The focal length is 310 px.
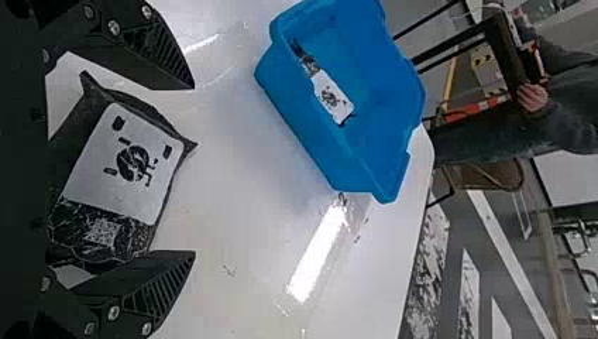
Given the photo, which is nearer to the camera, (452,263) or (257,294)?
(257,294)

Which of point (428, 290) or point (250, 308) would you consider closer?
point (250, 308)

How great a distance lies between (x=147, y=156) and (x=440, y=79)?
4.802 metres

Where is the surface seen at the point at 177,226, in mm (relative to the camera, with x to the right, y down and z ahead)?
(-101, 47, 243)

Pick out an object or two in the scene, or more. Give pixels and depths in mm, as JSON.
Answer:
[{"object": "loose black packet", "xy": [123, 165], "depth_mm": 194}]

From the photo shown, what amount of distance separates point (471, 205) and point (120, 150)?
403.4 cm

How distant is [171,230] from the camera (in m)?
0.238

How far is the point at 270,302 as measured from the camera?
286 mm

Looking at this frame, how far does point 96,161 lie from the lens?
18.4 cm

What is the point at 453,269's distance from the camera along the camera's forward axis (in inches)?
103.35

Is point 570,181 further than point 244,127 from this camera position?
Yes

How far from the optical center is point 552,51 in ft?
4.541

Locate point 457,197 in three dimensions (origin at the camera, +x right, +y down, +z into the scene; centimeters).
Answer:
(167.0, 31.5, 331.0)

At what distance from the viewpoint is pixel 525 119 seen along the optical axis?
1.146m

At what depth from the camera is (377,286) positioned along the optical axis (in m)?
0.421

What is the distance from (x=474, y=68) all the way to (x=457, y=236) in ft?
10.736

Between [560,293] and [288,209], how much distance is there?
7718 millimetres

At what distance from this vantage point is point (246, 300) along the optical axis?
26.9 centimetres
